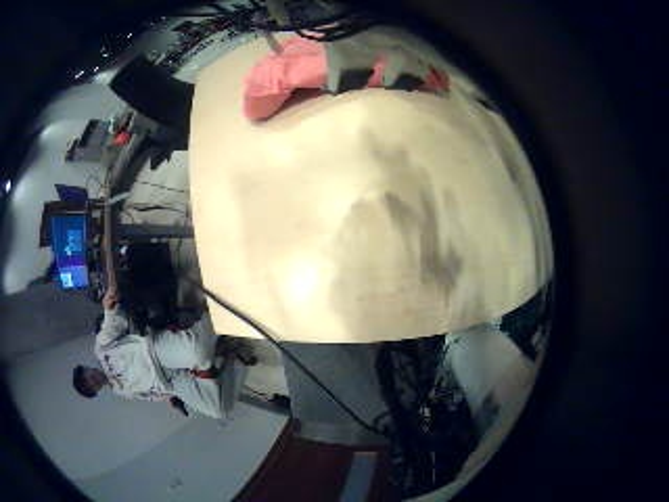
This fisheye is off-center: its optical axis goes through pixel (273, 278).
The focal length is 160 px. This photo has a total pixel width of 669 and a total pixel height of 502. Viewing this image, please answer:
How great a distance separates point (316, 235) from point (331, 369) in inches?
15.17

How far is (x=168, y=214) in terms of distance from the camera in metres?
1.456

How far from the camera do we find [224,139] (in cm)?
19.3

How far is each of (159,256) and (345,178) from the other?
197.9 cm

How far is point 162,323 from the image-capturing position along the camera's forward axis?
0.939 m

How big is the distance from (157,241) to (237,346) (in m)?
1.461

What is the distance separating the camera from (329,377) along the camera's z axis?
1.264 ft

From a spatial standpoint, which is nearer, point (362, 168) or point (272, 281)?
point (362, 168)

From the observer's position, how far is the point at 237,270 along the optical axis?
222mm

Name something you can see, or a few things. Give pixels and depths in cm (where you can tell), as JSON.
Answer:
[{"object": "garment", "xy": [293, 80]}, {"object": "table", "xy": [377, 210], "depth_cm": 13.1}]

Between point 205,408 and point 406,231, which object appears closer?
point 406,231

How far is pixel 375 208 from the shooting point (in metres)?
0.131

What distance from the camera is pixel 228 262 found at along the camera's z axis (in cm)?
22.6

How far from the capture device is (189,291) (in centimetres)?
151.9

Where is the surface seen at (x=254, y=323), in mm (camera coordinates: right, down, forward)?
(-29, 66, 224)

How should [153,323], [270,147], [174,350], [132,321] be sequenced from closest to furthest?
[270,147] < [174,350] < [132,321] < [153,323]

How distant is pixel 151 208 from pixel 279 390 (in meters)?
1.979

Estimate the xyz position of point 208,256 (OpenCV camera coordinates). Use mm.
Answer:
(-108, -37, 246)
